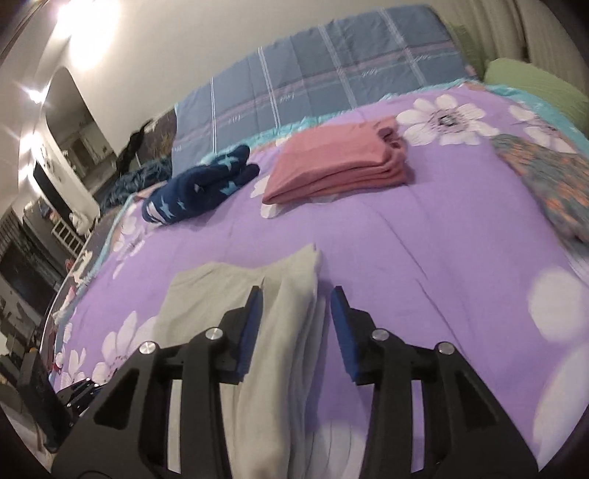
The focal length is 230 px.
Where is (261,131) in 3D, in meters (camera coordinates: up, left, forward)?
(0.421, 0.139, 0.865)

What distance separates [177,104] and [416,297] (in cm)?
142.9

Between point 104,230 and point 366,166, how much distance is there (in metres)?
1.124

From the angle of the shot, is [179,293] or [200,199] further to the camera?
[200,199]

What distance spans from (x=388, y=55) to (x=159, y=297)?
1.099 m

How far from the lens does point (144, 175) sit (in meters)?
1.063

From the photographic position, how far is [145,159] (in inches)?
47.41

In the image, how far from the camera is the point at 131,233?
2.334ft

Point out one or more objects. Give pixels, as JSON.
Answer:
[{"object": "patterned multicolour cloth", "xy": [545, 181]}]

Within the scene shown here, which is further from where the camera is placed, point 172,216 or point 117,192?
point 117,192

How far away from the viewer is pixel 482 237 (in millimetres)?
145

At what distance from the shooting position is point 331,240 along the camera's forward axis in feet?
0.762

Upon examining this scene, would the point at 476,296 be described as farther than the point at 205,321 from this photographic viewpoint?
No

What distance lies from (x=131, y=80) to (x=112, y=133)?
1.911ft

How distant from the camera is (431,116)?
0.407m

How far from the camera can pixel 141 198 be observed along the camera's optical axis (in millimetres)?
796

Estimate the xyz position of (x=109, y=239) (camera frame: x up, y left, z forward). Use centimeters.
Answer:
(-2.5, 77.6, 71.2)

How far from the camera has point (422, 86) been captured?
2.114 feet
